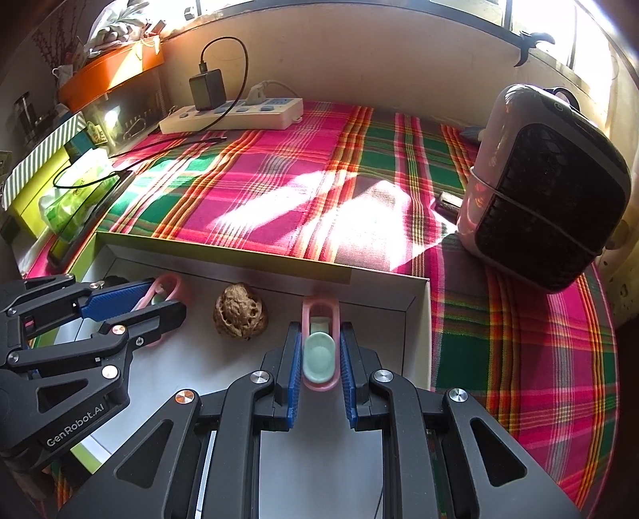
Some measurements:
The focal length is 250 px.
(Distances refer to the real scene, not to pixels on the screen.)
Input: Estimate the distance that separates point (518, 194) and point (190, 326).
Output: about 20.9 cm
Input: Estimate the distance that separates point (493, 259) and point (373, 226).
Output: about 9.3 cm
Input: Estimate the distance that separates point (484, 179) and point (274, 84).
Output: about 36.1 cm
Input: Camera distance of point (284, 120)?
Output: about 27.5 cm
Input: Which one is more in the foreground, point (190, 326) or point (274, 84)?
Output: point (190, 326)
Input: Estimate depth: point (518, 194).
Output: about 10.1 cm
